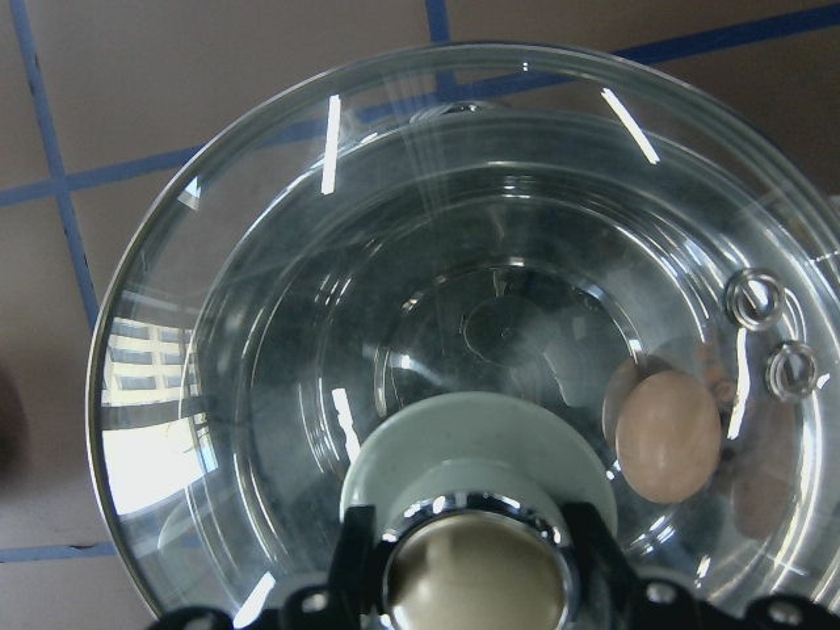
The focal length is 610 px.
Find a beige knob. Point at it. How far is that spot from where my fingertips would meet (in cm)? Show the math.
Where the fingertips would meet: pixel (469, 538), depth ≈ 16.0 cm
Beige knob: pixel (477, 571), depth ≈ 13.4 cm
Ahead = object depth − fingertip depth = 13.4 − 16.0 = -2.6 cm
Right of the fingertips ≈ 0.0 cm
Down from the fingertips ≈ -0.2 cm
Distance = √(ahead² + right² + down²) = √((-2.6)² + 0.0² + (-0.2)²) = 2.6 cm
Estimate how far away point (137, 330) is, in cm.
20.5
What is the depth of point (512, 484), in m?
0.14
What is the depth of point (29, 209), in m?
0.38
